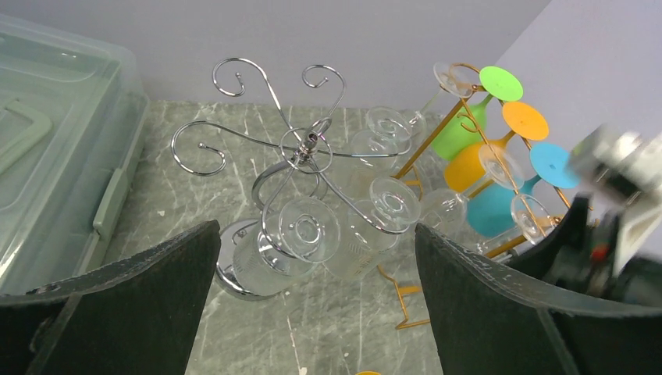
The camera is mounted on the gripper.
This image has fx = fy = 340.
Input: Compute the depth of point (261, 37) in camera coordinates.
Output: ~66cm
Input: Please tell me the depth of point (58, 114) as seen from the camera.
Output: ~39cm
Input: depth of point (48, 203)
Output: ~34cm
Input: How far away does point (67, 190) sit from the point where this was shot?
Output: ~37cm
